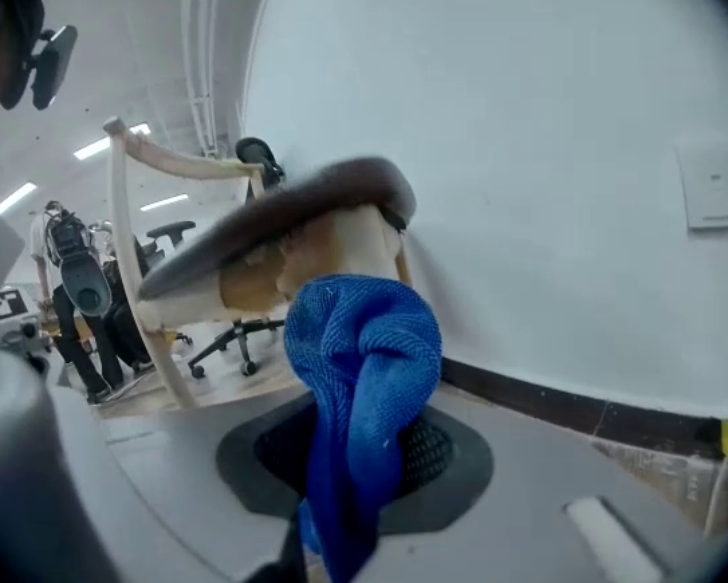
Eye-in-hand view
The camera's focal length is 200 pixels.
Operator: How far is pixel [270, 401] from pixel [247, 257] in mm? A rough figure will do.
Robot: 79
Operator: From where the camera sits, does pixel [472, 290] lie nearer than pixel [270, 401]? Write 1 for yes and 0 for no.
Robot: 0
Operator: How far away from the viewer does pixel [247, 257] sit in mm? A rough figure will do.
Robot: 107
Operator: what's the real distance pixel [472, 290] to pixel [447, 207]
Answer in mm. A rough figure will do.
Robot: 160
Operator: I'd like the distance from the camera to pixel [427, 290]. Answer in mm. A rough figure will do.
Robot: 449
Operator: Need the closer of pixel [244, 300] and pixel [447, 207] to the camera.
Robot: pixel [244, 300]
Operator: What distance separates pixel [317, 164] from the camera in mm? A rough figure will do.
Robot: 668
